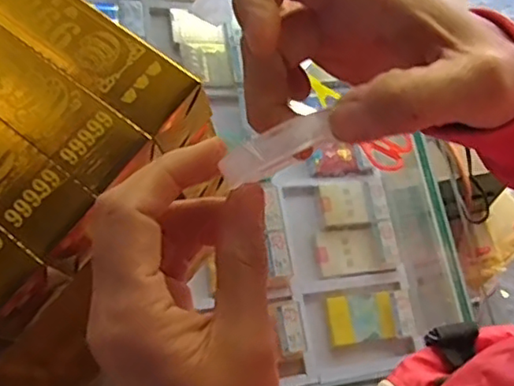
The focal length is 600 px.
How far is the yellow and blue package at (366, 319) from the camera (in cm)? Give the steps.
Endpoints: (327, 324), (395, 312)
Real size ≈ 8.4 cm
Apparent size = √((395 − 327)² + (324 − 312)²) = 69 px
Distance = focal length × real size / apparent size = 600 × 8.4 / 69 = 73.0 cm
